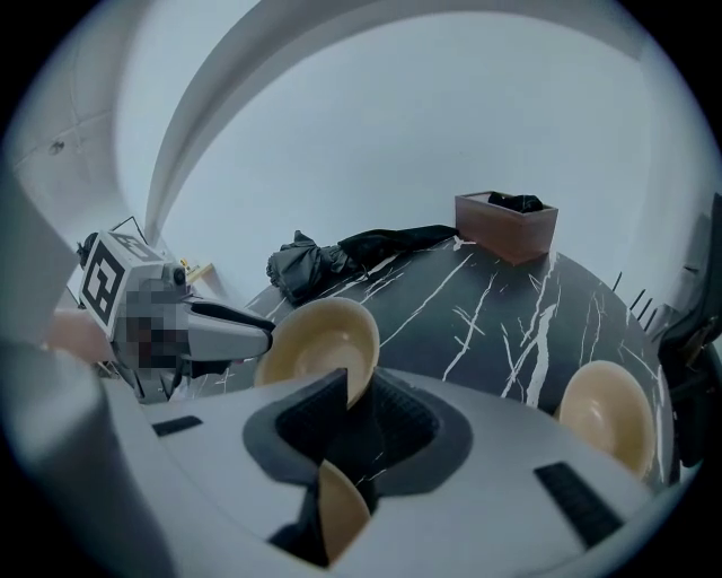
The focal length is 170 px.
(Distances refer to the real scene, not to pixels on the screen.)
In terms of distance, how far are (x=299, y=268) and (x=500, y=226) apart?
1.317 ft

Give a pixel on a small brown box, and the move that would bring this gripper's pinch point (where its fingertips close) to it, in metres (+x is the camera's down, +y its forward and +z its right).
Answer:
(509, 225), offset (-0.162, 0.131, 0.270)

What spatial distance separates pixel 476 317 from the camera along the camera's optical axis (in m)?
0.202

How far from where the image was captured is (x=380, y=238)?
36.2 centimetres

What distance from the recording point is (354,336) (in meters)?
0.159

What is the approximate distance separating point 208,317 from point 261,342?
5.2cm

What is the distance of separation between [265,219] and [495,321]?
32.83 inches

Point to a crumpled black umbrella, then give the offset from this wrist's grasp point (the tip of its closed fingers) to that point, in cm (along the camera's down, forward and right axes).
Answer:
(328, 261), offset (-10.8, 25.6, -6.4)

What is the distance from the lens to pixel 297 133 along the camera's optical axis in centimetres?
40.5

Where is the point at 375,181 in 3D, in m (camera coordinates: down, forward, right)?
(-0.303, 0.444, 0.039)

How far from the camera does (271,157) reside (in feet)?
1.561

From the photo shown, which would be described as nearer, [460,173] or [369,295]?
[369,295]

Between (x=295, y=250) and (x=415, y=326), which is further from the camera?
(x=295, y=250)

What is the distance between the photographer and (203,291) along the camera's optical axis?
5.307 ft

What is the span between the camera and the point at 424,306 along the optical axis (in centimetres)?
24.4

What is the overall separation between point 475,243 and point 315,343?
1.290 feet

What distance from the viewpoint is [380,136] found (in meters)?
0.360

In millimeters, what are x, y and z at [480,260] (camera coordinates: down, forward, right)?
(-52, 294, 233)

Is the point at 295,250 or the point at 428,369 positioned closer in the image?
the point at 428,369
